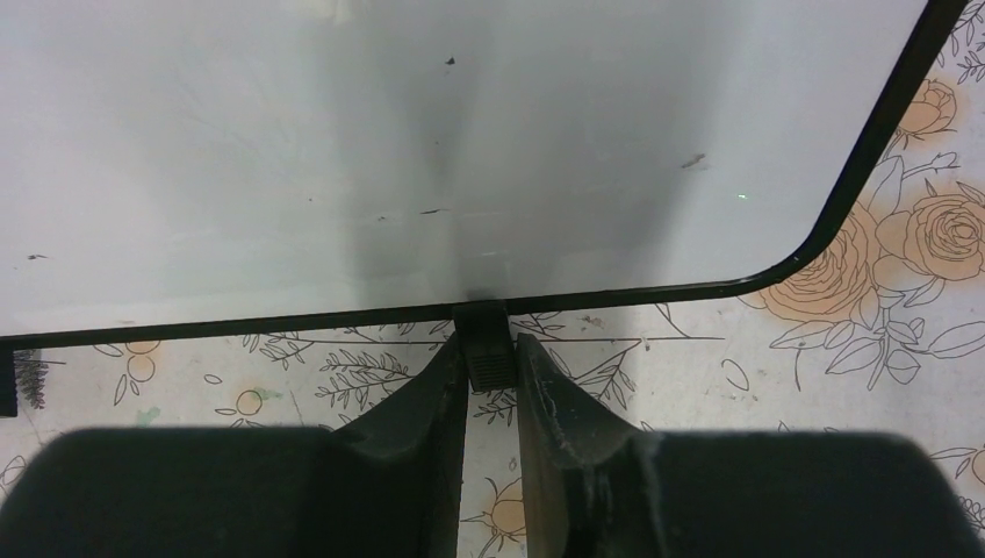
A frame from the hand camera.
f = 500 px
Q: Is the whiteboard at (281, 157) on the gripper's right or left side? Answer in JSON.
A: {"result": "left"}
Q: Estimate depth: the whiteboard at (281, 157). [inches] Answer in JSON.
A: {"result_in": 3.6}
